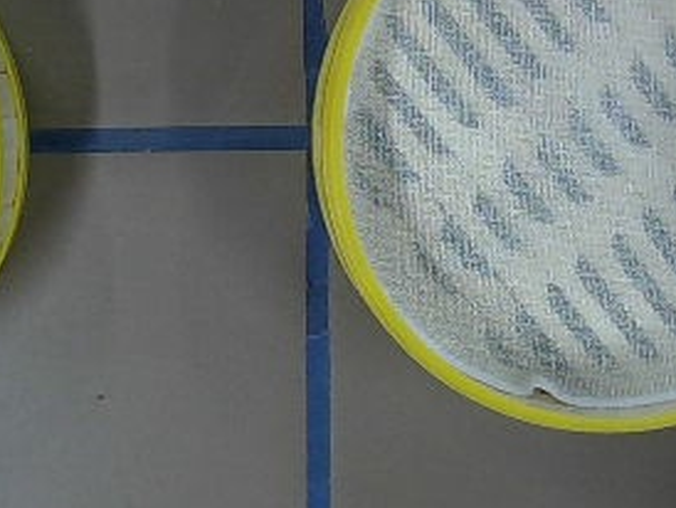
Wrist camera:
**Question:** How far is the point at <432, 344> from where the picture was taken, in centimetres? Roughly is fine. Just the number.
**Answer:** 46

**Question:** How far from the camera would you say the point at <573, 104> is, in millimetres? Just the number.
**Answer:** 461

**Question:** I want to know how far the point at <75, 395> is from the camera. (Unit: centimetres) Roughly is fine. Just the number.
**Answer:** 48

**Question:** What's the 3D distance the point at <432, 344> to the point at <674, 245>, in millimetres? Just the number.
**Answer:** 108

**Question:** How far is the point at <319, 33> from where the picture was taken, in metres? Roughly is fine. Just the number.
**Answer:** 0.47

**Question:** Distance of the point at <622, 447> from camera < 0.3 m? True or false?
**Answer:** False

